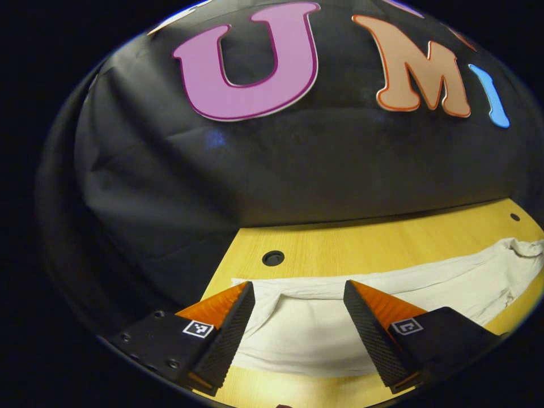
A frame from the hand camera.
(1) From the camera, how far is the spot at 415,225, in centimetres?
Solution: Looks like 37.4 cm.
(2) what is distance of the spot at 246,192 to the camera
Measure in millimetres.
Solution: It's 435 mm away.
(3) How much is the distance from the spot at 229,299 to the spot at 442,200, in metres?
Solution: roughly 0.538 m
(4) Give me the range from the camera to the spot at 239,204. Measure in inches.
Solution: The camera is 18.2 in from the spot at 239,204.
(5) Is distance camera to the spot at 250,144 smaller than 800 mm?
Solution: yes
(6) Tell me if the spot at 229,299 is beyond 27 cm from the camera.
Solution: no
